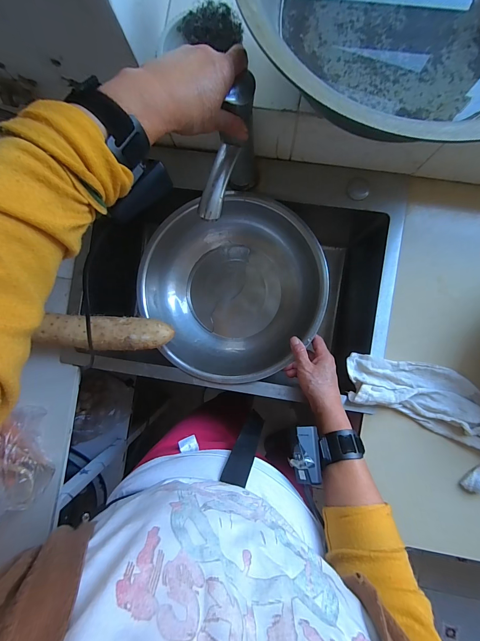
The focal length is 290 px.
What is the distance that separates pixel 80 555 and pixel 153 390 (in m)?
1.10

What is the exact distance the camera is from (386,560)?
29.6 cm

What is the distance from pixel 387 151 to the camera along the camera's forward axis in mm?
440

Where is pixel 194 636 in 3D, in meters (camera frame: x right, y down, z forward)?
(-0.024, 0.164, 0.153)

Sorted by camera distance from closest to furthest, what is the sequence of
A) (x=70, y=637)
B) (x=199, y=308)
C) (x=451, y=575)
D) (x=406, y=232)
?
(x=70, y=637)
(x=406, y=232)
(x=199, y=308)
(x=451, y=575)

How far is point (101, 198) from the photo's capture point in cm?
22.3

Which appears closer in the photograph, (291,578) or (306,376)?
(291,578)

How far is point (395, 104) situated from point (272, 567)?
502mm

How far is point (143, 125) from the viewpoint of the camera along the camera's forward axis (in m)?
0.23

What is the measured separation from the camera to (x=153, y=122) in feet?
0.80

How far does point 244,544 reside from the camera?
0.21 metres

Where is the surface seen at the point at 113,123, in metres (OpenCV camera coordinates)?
(-0.093, -0.146, 0.218)

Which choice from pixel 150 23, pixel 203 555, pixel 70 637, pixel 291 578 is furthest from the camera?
pixel 150 23

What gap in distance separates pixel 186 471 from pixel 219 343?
249mm

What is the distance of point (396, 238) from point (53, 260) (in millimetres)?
482

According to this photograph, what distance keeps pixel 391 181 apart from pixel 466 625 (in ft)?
5.45

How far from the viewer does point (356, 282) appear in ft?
1.98

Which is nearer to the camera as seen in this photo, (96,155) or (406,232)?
(96,155)

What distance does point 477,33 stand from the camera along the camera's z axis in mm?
362

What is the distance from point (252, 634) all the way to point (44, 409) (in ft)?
1.62

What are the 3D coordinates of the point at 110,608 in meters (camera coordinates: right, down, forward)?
(-0.063, 0.140, 0.143)

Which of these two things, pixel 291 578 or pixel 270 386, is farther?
pixel 270 386

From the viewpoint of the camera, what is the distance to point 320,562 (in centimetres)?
23.9
